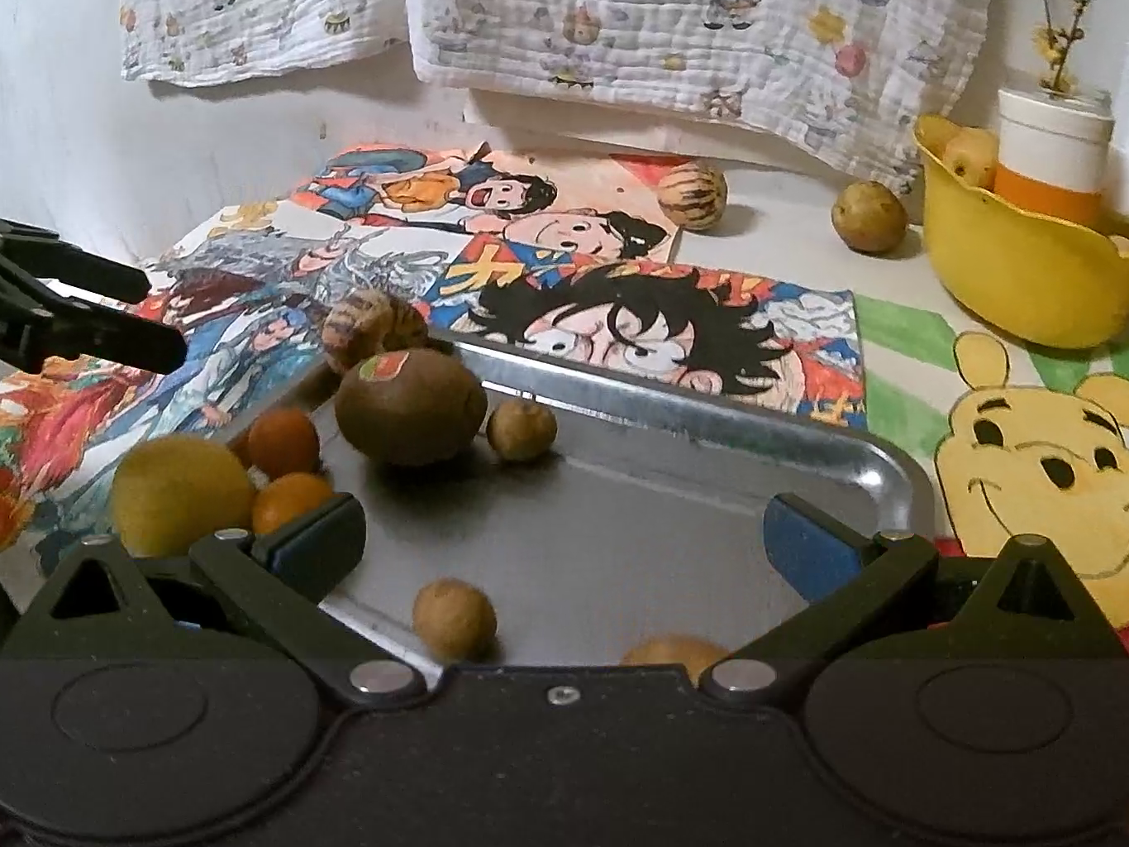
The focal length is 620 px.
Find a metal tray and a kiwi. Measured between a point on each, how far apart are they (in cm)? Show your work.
Metal tray: pixel (609, 543), depth ≈ 22.8 cm
Kiwi: pixel (407, 408), depth ≈ 23.7 cm
Gap in the image plane ≈ 9.3 cm
Depth gap = 23.7 − 22.8 = 0.9 cm
Straight-line distance = √(gap in the image plane² + depth gap²) = √(9.3² + 0.9²) = 9.3 cm
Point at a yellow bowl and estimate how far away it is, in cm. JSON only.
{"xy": [1050, 281], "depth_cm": 27.1}
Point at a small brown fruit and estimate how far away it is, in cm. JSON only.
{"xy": [454, 617], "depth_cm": 17.7}
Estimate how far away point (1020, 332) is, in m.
0.310
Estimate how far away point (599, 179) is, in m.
0.526
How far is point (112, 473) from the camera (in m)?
0.259
